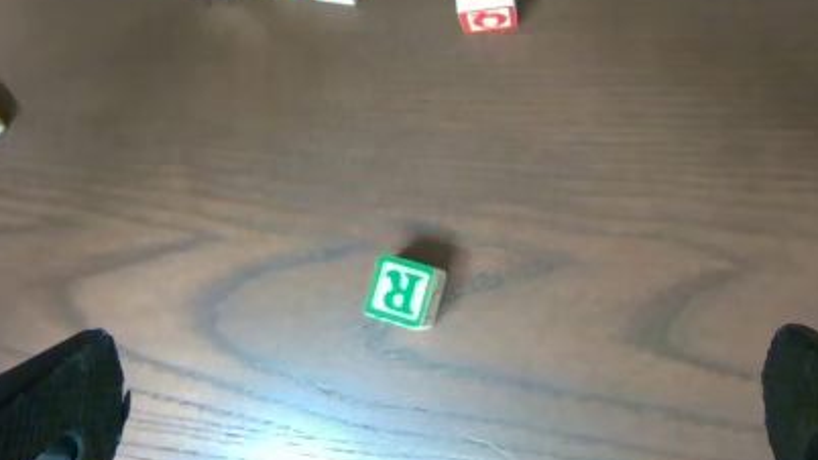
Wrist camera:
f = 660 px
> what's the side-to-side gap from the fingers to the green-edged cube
left: 1.4 cm
